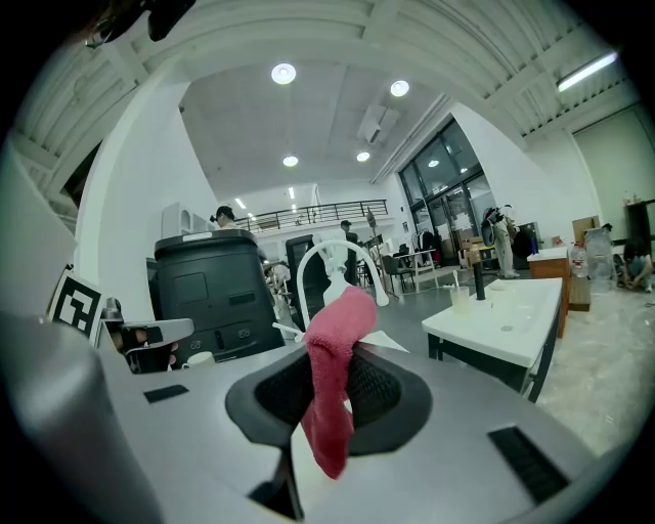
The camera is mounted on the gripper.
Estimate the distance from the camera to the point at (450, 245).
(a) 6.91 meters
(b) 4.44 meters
b
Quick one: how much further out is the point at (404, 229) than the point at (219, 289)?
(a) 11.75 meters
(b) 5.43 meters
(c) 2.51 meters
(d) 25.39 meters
b
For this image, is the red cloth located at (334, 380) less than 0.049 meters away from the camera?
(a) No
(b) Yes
a
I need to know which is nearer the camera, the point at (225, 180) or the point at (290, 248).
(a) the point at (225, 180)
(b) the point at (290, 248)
b
